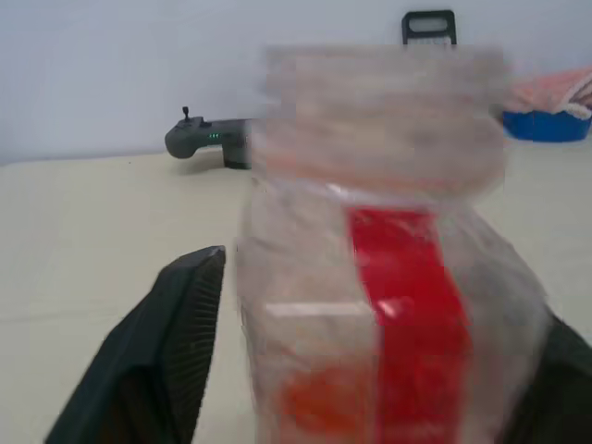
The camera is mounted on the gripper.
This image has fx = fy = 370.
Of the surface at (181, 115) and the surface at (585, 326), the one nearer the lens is the surface at (585, 326).
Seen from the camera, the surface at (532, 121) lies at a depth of 53.4 centimetres.
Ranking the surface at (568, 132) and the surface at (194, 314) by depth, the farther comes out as the surface at (568, 132).
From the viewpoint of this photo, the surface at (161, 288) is 7.2 centimetres away.
